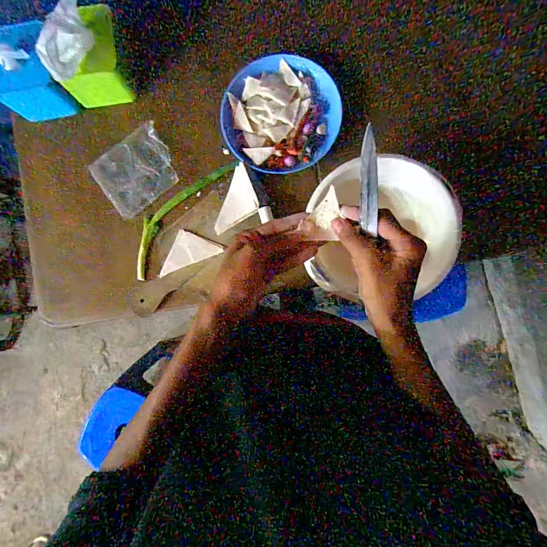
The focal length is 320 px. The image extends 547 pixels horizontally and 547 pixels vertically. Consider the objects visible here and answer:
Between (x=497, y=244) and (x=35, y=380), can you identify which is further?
(x=35, y=380)

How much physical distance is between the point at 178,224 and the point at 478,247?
0.523m

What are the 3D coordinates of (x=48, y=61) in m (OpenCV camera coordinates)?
(-0.363, -0.339, 0.497)

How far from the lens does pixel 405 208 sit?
0.592m

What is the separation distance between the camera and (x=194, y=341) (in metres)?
0.321

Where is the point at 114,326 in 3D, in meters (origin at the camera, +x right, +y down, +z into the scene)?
(-0.688, 0.230, 1.316)

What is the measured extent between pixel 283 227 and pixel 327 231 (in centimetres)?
4.8

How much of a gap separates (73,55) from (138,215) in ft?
0.919

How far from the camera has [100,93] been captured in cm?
64.7

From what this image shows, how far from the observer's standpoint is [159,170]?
0.631 m

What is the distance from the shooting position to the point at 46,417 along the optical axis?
4.374 feet

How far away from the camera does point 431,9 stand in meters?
0.517

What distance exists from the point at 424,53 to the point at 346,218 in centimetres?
38.9

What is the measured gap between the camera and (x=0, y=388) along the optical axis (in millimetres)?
1339

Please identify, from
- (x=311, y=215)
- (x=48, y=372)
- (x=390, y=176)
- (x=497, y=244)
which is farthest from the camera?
(x=48, y=372)

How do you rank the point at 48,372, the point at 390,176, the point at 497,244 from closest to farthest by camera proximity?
the point at 497,244
the point at 390,176
the point at 48,372

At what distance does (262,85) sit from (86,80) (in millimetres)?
355

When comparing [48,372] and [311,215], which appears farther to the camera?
[48,372]

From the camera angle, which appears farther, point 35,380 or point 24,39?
point 35,380

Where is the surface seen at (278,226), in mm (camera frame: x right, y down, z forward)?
(4, -52, 357)

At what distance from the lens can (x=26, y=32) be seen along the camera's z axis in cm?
53.3

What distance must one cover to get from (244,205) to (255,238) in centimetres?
27.7

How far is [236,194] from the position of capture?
0.614 meters
